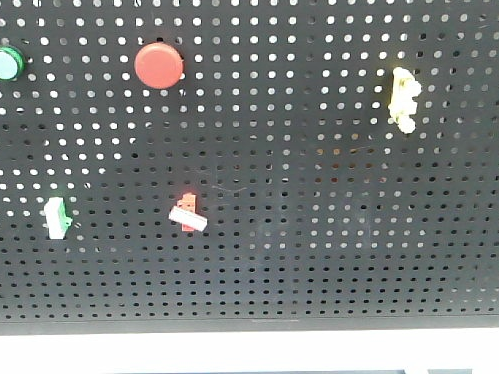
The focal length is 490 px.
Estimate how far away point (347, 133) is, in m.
0.456
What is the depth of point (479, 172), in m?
0.479
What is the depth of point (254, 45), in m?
0.416
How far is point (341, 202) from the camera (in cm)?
48.6
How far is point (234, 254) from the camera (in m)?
0.516
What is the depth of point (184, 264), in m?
0.518
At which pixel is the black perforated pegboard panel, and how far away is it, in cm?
(156, 112), 44.0 cm
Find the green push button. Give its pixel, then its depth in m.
(4, 63), 0.406 m
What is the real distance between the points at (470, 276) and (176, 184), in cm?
33.4
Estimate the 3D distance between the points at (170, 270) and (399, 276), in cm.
24.7
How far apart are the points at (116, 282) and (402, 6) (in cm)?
39.8
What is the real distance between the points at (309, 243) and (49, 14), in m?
0.328
